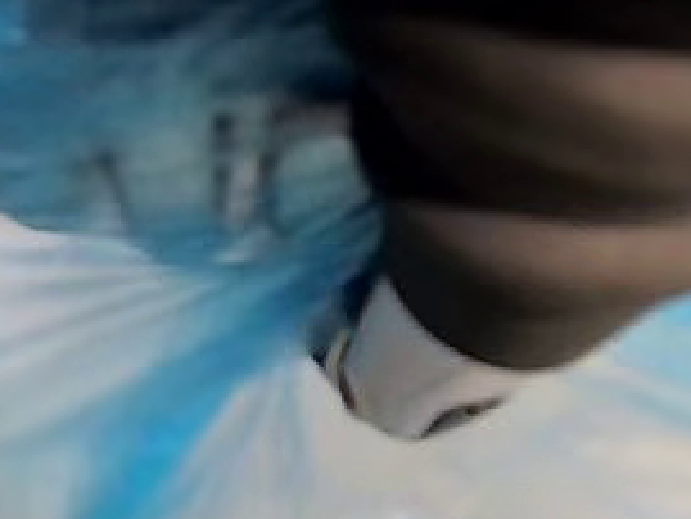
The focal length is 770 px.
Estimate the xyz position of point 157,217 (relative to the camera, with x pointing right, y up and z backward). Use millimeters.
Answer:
(-34, 8, -140)

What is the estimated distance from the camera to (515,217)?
0.236 feet

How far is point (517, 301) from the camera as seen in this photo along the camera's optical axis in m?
0.077

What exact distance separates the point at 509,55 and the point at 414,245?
0.072ft

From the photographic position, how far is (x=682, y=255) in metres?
0.073

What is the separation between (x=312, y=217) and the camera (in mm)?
137

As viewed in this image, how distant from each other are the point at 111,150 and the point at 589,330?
91mm

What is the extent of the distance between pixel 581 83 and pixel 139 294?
0.336ft

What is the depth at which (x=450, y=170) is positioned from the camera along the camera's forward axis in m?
0.072

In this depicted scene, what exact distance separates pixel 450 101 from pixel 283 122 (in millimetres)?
65

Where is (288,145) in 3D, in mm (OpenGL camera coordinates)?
(-10, 19, -131)

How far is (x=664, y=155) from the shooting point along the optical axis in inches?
2.52

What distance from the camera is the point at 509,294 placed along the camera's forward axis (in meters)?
0.076

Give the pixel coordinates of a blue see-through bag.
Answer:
[193,507]

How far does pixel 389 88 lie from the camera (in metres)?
0.071
